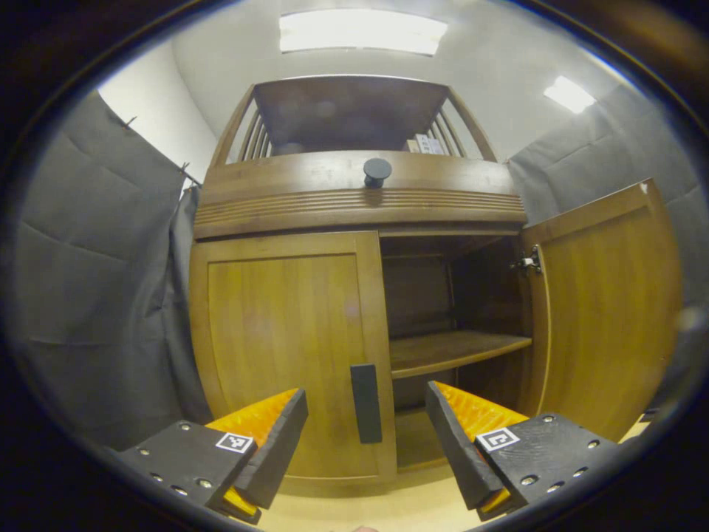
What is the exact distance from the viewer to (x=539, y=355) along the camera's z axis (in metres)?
0.292

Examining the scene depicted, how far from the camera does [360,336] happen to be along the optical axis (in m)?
0.282

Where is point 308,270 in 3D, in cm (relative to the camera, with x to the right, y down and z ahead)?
(-5.9, 0.6, 29.8)

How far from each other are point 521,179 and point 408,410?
4.552 feet

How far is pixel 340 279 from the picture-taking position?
29.8cm

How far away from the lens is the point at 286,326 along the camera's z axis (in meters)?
0.279

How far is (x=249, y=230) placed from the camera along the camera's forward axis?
0.312 metres

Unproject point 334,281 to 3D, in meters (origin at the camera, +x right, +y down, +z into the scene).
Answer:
(-0.026, 0.022, 0.296)

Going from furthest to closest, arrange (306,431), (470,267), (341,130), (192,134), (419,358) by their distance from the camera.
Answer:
(192,134)
(341,130)
(470,267)
(419,358)
(306,431)

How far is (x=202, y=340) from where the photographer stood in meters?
0.264

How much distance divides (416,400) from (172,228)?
1.481 m

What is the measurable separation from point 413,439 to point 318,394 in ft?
1.238

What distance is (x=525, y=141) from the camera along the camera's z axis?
102.4 cm

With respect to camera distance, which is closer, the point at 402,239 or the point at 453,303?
the point at 402,239

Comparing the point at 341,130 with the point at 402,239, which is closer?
the point at 402,239

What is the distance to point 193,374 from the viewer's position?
79.0 centimetres

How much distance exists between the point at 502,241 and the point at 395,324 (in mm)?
386
